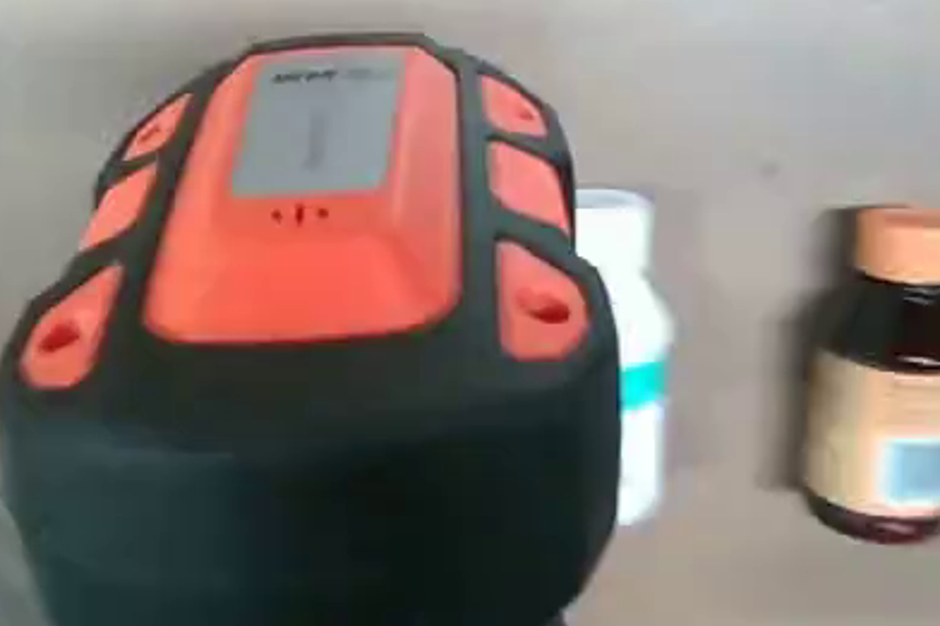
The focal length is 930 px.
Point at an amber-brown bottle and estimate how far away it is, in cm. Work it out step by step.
Position in the image: (886, 380)
Opposite edges: (876, 540), (903, 208)
Size in pixels = √((903 − 876)² + (540 − 208)²) = 333 px
Real size ≈ 10.1 cm
Distance from the camera = focal length × real size / size in pixels = 930 × 10.1 / 333 = 28.2 cm
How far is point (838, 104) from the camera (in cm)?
27.9
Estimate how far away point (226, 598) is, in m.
0.07
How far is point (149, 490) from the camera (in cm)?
7.1
